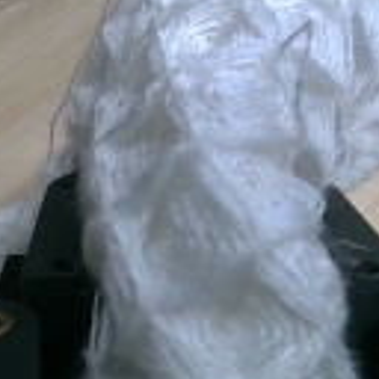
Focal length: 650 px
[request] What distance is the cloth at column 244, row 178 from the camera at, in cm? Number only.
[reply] 7.0
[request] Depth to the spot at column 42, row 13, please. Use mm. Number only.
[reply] 187
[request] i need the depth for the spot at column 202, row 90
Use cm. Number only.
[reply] 7.4
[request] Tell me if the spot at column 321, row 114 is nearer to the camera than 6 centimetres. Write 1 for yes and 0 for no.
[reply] 0
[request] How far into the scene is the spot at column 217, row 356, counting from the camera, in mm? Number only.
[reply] 66
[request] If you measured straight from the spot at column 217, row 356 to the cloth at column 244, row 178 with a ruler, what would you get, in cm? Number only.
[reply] 1.9
